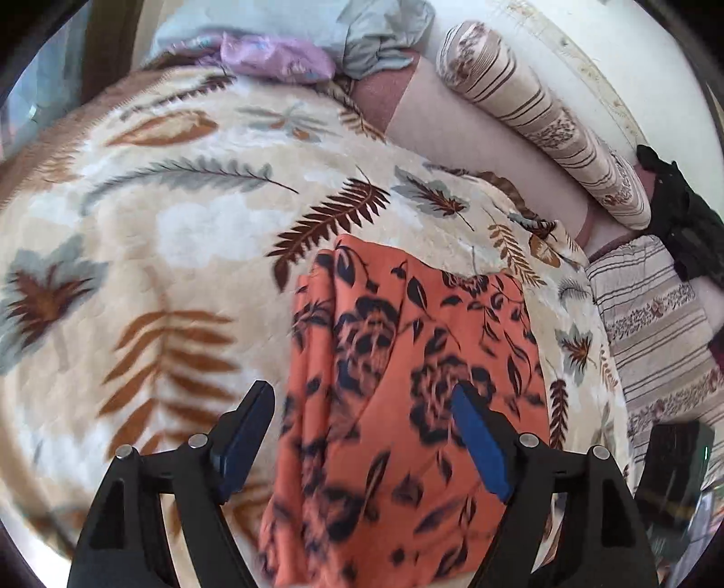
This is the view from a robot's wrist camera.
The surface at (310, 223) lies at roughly 26 cm from the camera.
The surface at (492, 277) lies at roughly 26 cm from the camera.
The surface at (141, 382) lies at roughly 12 cm from the camera.
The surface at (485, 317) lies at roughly 22 cm from the camera.
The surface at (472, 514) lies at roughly 13 cm from the camera.
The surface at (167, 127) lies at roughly 24 cm from the camera.
